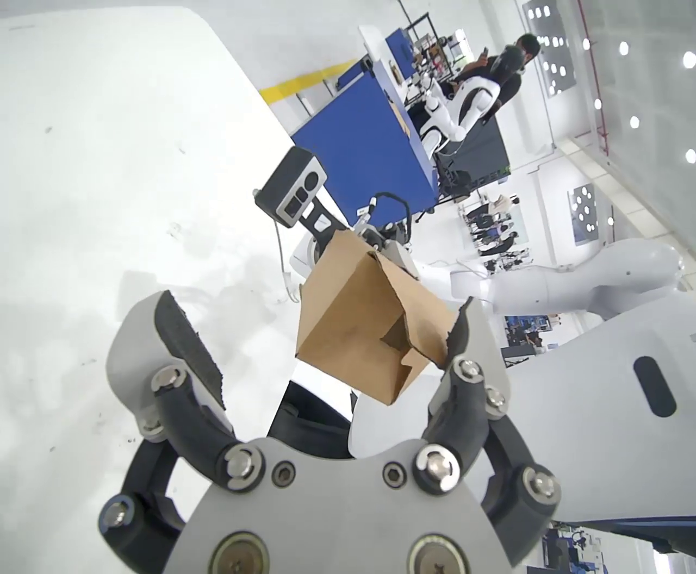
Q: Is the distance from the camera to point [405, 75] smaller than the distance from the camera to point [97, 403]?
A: No.
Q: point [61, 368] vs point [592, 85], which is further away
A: Point [592, 85].
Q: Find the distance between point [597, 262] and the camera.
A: About 0.407 m.
